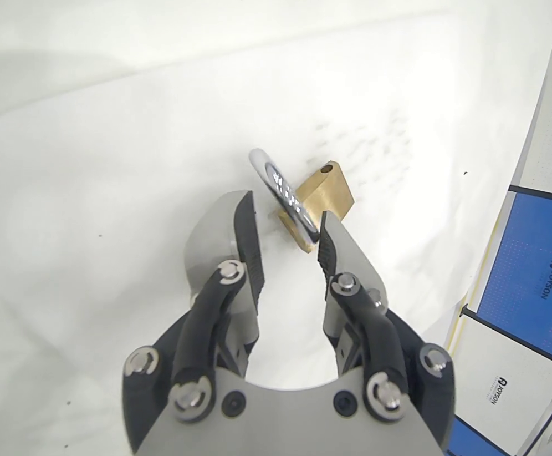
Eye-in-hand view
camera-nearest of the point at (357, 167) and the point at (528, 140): point at (357, 167)
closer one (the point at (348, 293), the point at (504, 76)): point at (348, 293)
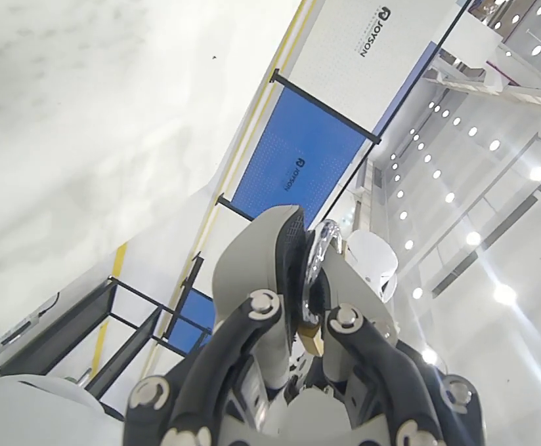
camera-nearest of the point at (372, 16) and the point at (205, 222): point at (372, 16)
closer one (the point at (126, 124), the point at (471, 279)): point at (126, 124)
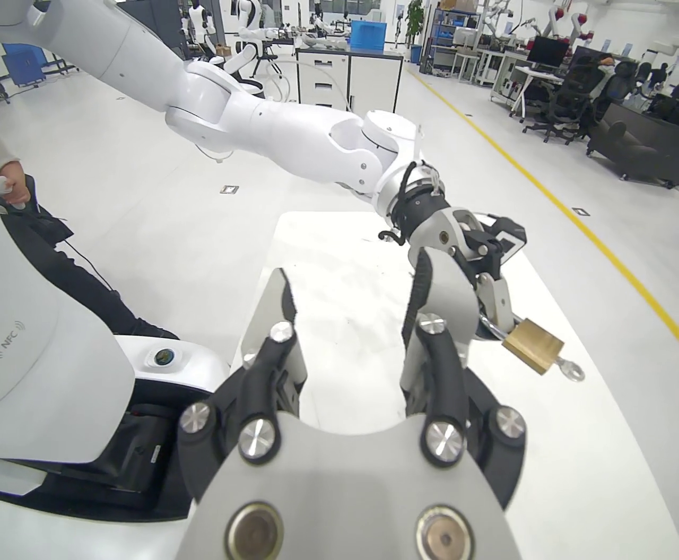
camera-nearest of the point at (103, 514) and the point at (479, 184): point at (103, 514)
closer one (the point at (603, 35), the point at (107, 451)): point at (107, 451)
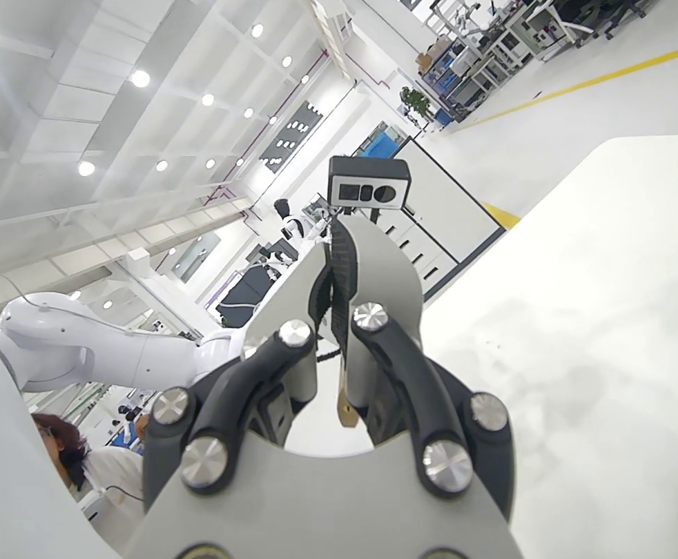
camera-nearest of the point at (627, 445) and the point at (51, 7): point at (627, 445)
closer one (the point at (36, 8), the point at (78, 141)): point at (36, 8)
